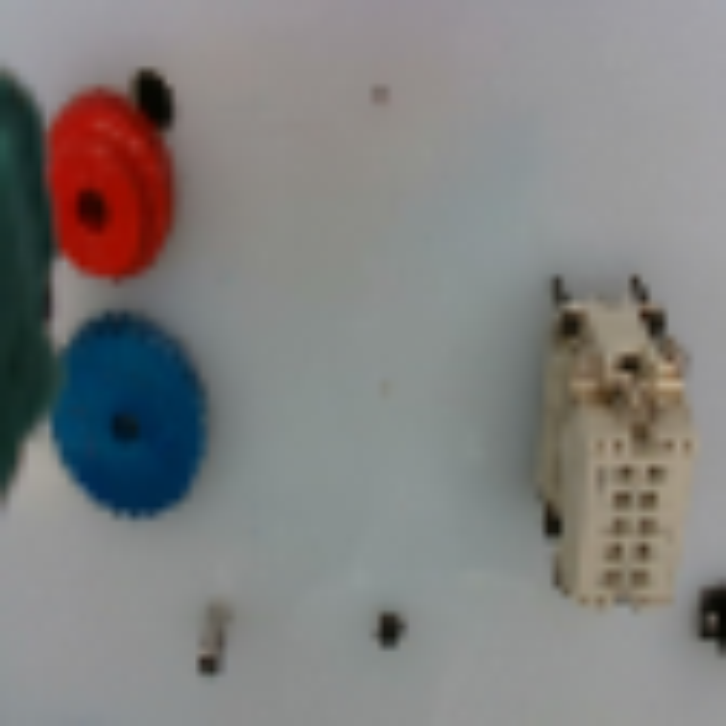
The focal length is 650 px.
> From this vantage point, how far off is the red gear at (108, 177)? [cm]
27.7 cm.
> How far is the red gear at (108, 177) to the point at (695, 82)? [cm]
26.7 cm.
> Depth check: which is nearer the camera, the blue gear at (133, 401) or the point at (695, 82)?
The point at (695, 82).
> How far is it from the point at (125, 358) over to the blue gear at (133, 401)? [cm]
2.3 cm.
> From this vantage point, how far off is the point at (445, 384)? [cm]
30.3 cm.
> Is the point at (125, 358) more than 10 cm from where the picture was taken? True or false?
True.
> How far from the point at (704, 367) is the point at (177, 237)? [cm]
26.1 cm.
